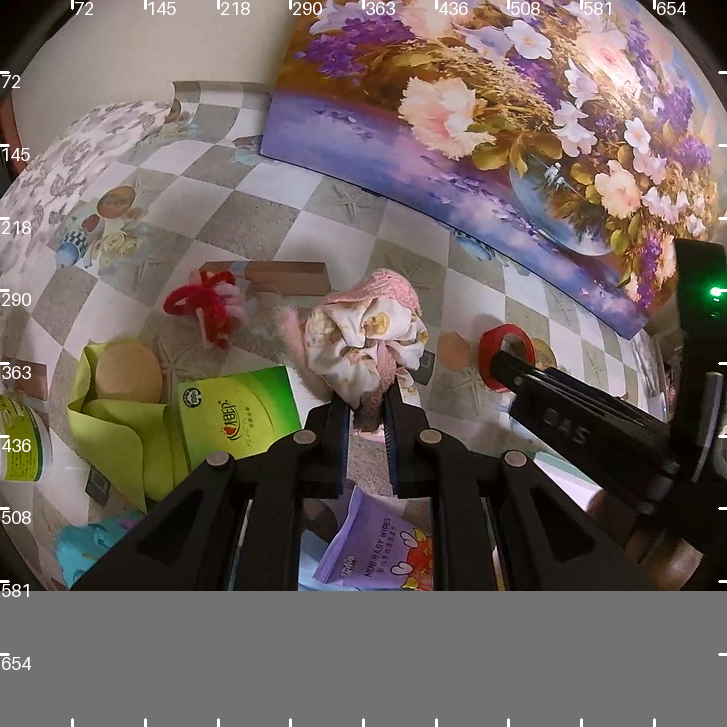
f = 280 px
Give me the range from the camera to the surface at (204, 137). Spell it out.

twenty-three centimetres

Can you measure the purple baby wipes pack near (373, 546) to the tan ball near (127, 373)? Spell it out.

sixteen centimetres

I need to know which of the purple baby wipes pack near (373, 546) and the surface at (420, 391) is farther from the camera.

the surface at (420, 391)

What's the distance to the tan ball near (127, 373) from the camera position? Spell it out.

eleven centimetres

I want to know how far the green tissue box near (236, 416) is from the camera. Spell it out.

twelve centimetres

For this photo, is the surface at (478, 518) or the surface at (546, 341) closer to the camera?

the surface at (478, 518)

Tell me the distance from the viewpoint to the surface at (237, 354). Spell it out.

sixteen centimetres

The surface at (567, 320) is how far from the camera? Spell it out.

twenty-six centimetres

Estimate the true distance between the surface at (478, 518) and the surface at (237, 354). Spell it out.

fifteen centimetres

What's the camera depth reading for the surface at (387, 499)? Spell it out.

fourteen centimetres

